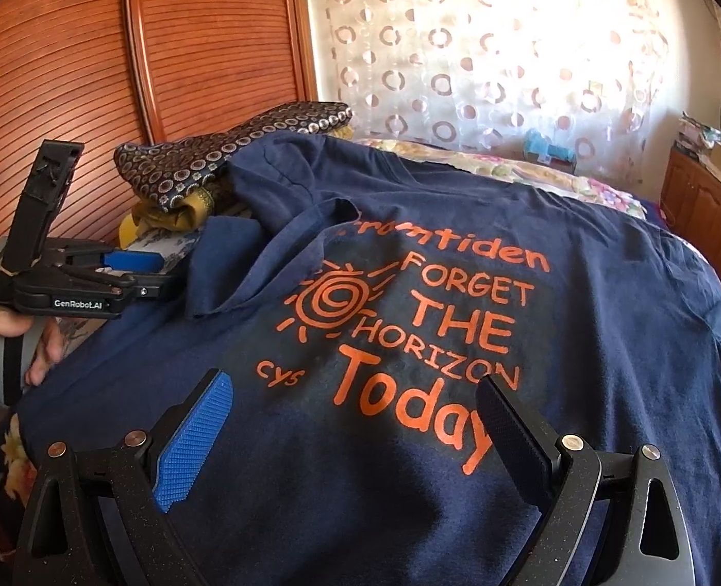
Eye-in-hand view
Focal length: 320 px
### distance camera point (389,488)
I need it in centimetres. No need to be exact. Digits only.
11

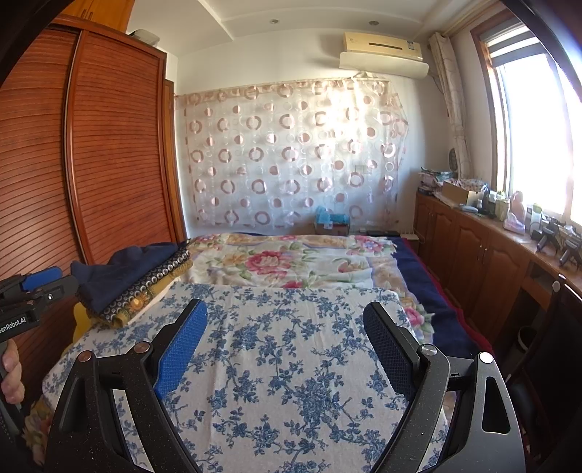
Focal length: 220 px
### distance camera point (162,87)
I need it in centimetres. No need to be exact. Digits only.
102

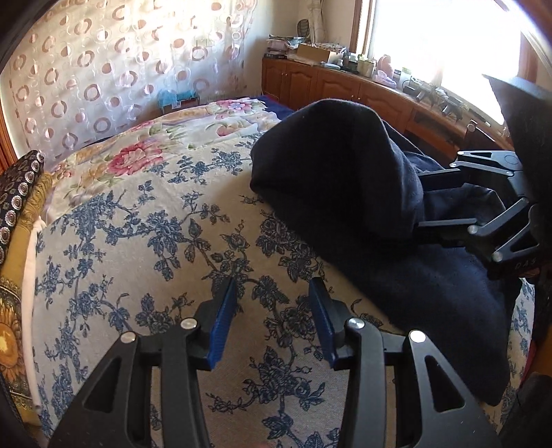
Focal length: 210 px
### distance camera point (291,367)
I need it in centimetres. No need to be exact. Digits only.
10

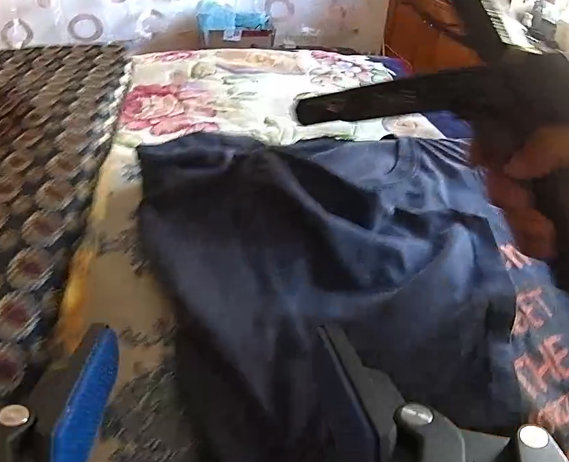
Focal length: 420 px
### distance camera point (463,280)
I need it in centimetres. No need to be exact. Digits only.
25

